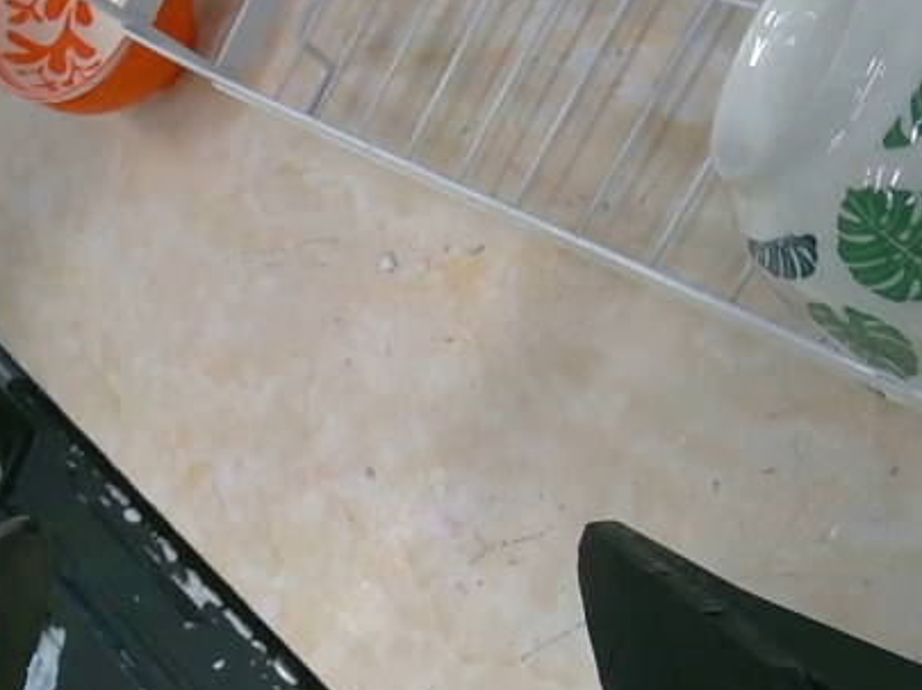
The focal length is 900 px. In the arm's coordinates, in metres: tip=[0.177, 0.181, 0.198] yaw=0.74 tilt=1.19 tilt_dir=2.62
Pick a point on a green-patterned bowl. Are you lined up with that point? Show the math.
Green-patterned bowl: pixel (893, 115)
Going straight down, the gripper lands at: (661, 557)
Error right in the image: about 0.087 m
Error up in the image: about 0.071 m
Image right, in the arm's axes = (cos(yaw), sin(yaw)) = (cos(0.74), sin(0.74)) = (0.738, 0.674)
Image up, in the arm's axes = (-sin(yaw), cos(yaw)) = (-0.674, 0.738)
Move = error right * image right + error up * image up = 0.087 * (0.738, 0.674) + 0.071 * (-0.674, 0.738) = (0.016, 0.111) m
Goal = tip + move = (0.177, 0.181) + (0.016, 0.111) = (0.193, 0.292) m
Distance to move = sqrt(0.016^2 + 0.111^2) = 0.112 m
Lined up (within 0.02 m)? 0.112 >= 0.02, so no
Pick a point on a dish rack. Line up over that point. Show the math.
Dish rack: pixel (508, 23)
Going straight down, the gripper lands at: (661, 557)
Error right in the image: about -0.045 m
Error up in the image: about 0.217 m
Image right, in the arm's axes = (cos(yaw), sin(yaw)) = (cos(0.74), sin(0.74)) = (0.738, 0.674)
Image up, in the arm's axes = (-sin(yaw), cos(yaw)) = (-0.674, 0.738)
Move = error right * image right + error up * image up = -0.045 * (0.738, 0.674) + 0.217 * (-0.674, 0.738) = (-0.179, 0.130) m
Goal = tip + move = (0.177, 0.181) + (-0.179, 0.130) = (-0.002, 0.311) m
Distance to move = sqrt((-0.179)^2 + 0.130^2) = 0.221 m
Lined up before moving (within 0.02 m)? 0.221 >= 0.02, so no
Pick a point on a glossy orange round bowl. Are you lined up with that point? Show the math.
Glossy orange round bowl: pixel (53, 51)
Going straight down, the gripper lands at: (661, 557)
Error right in the image: about -0.295 m
Error up in the image: about 0.278 m
Image right, in the arm's axes = (cos(yaw), sin(yaw)) = (cos(0.74), sin(0.74)) = (0.738, 0.674)
Image up, in the arm's axes = (-sin(yaw), cos(yaw)) = (-0.674, 0.738)
Move = error right * image right + error up * image up = -0.295 * (0.738, 0.674) + 0.278 * (-0.674, 0.738) = (-0.405, 0.006) m
Goal = tip + move = (0.177, 0.181) + (-0.405, 0.006) = (-0.228, 0.187) m
Distance to move = sqrt((-0.405)^2 + 0.006^2) = 0.405 m
Lined up (within 0.02 m)? 0.405 >= 0.02, so no
